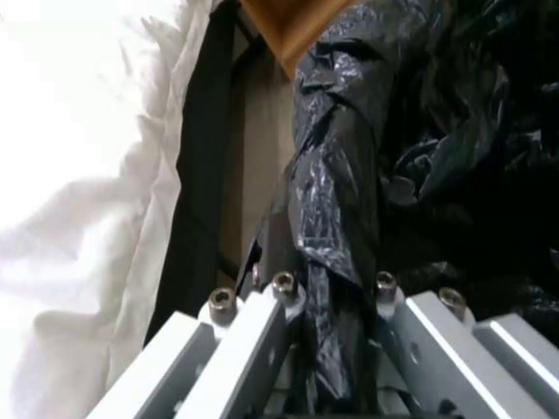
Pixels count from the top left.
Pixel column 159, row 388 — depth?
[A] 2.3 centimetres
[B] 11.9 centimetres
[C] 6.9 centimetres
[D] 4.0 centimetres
[C] 6.9 centimetres

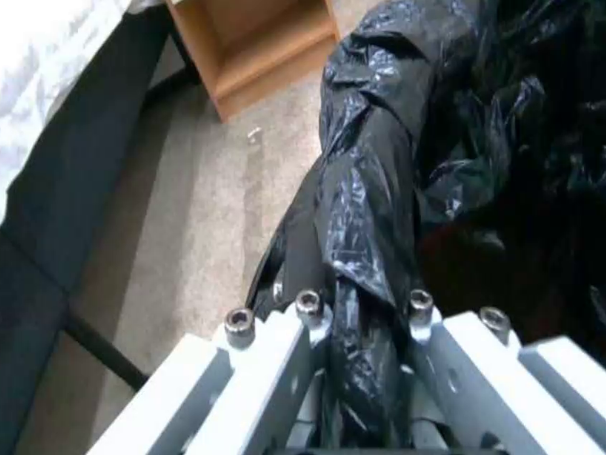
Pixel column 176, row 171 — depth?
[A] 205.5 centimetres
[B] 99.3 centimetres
[B] 99.3 centimetres

